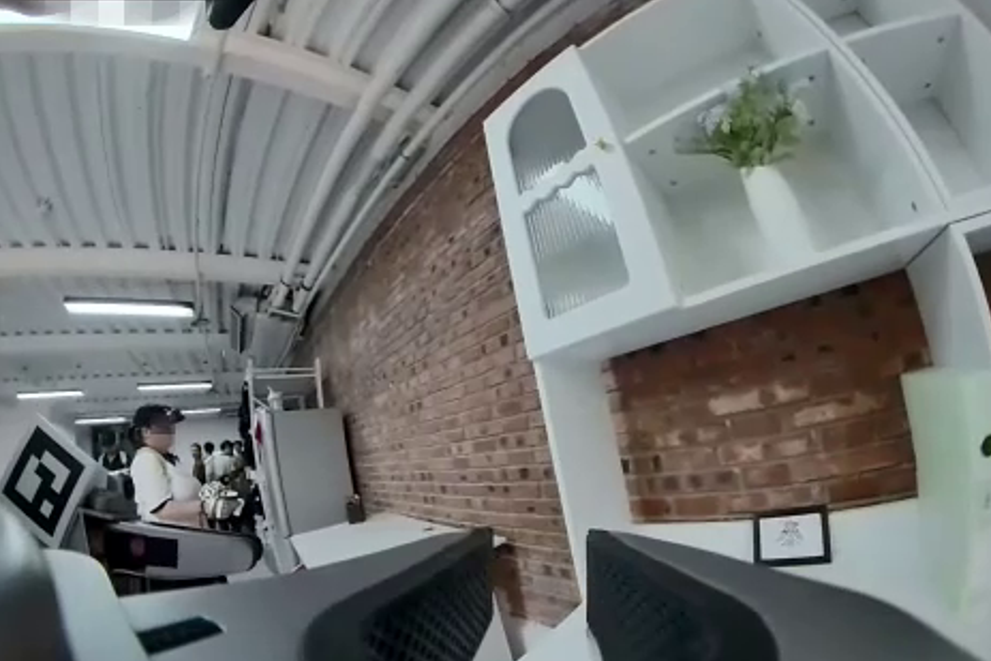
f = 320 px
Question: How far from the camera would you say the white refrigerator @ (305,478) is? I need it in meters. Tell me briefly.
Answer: 1.965 m or so.

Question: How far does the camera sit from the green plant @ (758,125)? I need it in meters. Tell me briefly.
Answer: 0.355 m, roughly.

